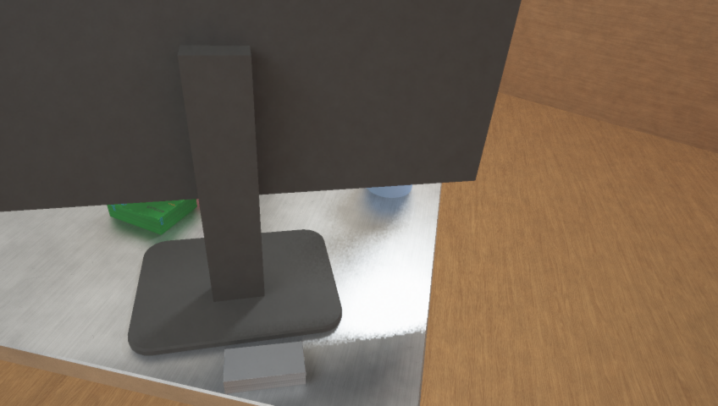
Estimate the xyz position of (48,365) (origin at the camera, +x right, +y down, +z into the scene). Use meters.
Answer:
(-0.308, 0.162, 0.467)

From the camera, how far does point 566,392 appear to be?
1.502 meters

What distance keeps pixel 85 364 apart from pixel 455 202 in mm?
2041

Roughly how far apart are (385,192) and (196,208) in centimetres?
27.7

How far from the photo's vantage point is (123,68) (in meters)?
0.381

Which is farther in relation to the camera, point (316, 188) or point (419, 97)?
point (316, 188)

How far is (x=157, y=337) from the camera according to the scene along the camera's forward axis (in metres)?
0.470

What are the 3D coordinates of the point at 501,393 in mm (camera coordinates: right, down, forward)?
(448, 600, 1482)

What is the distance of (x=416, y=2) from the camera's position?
15.93 inches

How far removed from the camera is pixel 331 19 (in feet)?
1.301

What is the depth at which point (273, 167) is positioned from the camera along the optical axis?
46.6 cm

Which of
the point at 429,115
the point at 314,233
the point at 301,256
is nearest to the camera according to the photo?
the point at 429,115

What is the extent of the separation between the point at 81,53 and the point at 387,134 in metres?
0.271

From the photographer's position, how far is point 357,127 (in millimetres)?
461

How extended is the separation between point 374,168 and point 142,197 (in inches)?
9.04

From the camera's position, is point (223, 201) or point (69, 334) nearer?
point (223, 201)

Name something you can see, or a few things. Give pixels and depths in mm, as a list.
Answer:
- monitor [312, 126]: 449 mm
- block [263, 367]: 441 mm

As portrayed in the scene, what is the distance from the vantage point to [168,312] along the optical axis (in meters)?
0.498
